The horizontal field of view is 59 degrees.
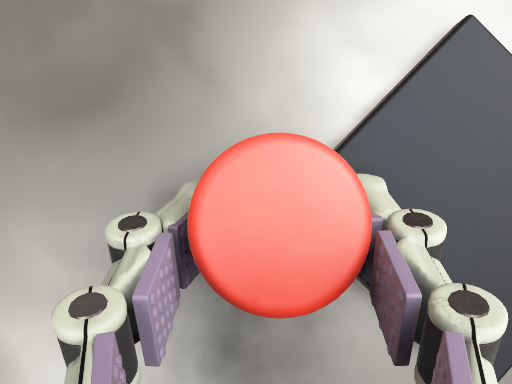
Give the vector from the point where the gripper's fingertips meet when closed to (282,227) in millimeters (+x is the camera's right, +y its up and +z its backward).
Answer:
(0, 3, 27)

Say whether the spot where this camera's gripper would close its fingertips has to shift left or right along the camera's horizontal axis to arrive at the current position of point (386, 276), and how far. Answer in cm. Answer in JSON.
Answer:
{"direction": "right", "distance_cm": 2.6}

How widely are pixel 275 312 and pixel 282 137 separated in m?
0.044

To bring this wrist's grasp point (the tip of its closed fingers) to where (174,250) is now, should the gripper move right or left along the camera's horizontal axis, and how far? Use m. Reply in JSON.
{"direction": "left", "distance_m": 0.028}

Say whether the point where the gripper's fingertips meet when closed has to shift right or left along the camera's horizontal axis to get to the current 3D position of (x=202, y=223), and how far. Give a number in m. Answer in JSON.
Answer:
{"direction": "left", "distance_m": 0.019}

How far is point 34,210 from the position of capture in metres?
0.159

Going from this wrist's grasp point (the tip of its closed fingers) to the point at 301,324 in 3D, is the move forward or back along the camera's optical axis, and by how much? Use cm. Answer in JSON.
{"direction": "forward", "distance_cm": 2.5}

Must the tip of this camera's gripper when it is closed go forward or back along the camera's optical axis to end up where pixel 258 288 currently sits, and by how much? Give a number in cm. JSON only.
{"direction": "back", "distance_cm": 2.8}

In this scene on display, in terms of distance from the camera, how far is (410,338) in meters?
0.102

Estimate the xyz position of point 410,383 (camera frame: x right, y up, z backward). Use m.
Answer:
(0.057, -0.071, -0.167)

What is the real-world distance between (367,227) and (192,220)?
0.044 m

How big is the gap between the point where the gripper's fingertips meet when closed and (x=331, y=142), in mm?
48

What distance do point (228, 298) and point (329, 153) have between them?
0.146 ft

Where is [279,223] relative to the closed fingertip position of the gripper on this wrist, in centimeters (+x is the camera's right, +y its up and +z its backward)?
(0.0, 0.4, 2.7)

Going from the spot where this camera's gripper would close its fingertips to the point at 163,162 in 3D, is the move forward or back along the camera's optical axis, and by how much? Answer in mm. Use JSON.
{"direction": "forward", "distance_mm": 24}

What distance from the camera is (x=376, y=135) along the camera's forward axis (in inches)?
6.34

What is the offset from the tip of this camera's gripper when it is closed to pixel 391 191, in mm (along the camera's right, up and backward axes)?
(42, 12, -21)

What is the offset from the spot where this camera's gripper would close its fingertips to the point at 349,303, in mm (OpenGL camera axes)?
(28, -29, -27)

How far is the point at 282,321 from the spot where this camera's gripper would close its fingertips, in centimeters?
4.3

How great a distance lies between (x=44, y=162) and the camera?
0.525 feet
